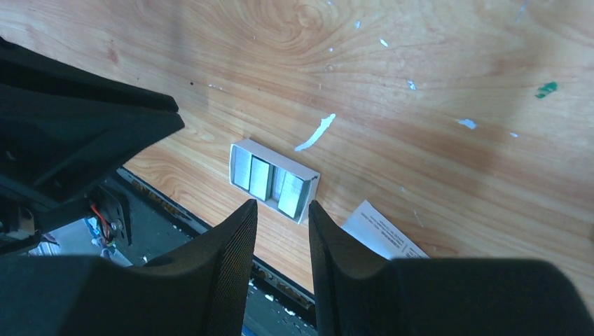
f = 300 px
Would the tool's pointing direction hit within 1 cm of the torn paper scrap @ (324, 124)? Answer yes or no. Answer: no
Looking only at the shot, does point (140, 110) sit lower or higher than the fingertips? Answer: Point (140, 110) is higher in the shot.
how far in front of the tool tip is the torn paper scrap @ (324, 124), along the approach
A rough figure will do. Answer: Approx. 3 cm.
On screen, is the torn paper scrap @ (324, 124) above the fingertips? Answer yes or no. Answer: Yes.
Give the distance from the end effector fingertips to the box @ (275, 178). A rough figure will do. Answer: It's 3 cm.
